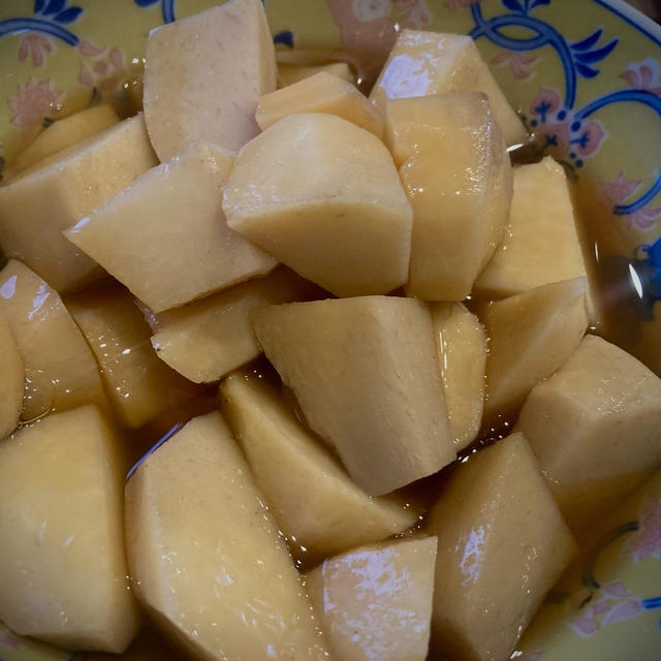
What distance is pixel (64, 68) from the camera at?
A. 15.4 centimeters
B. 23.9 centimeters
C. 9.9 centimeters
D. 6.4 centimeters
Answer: B. 23.9 centimeters
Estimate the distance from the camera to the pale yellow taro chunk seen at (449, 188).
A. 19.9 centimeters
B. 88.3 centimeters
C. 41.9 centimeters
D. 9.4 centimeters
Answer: A. 19.9 centimeters
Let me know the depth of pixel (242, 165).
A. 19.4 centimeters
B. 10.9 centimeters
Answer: A. 19.4 centimeters
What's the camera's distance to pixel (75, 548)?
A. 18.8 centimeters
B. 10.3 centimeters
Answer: A. 18.8 centimeters
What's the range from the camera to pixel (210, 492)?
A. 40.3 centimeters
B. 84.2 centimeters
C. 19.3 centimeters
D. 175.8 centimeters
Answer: C. 19.3 centimeters
